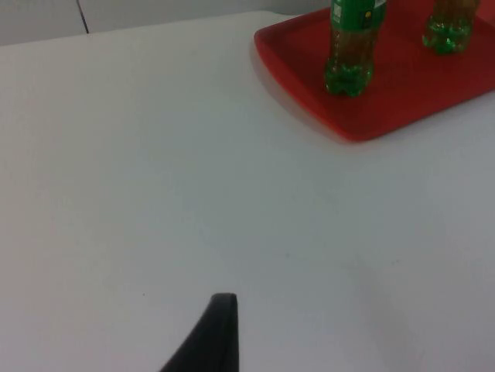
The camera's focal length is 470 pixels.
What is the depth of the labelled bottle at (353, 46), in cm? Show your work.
Actual span ≈ 5.2 cm
Endpoints: (330, 44), (374, 49)
Span in pixels = √((374 − 330)² + (49 − 44)²) = 44 px
Depth = focal length × actual span / span in pixels = 470 × 5.2 / 44 = 55.5 cm
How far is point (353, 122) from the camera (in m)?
0.576
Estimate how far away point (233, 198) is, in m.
0.513
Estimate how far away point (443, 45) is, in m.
0.654
